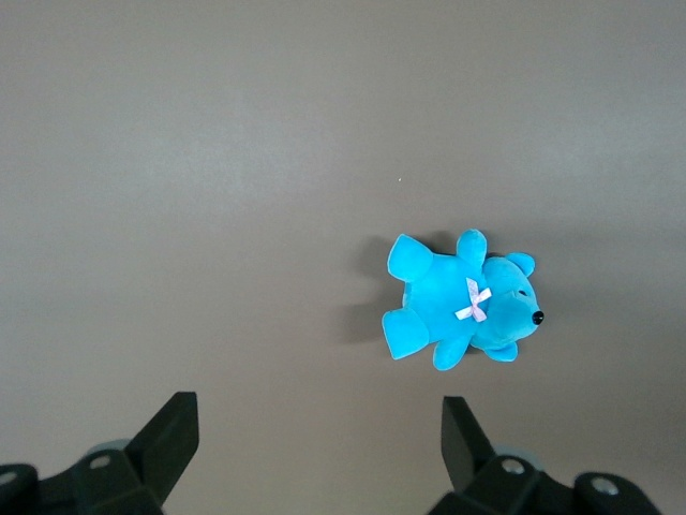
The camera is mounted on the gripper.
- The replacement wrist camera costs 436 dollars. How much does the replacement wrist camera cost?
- It costs 436 dollars.
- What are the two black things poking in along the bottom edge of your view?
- They look like the fingers of my gripper.
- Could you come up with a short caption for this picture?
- A little blue bear lying within sight of the gripper.
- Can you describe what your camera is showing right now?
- A bright blue teddy bear with a pale bow lies on a plain grey-beige surface, with two black gripper fingers at the bottom of the view.
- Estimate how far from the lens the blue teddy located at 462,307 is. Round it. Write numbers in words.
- Fifty-one centimetres.
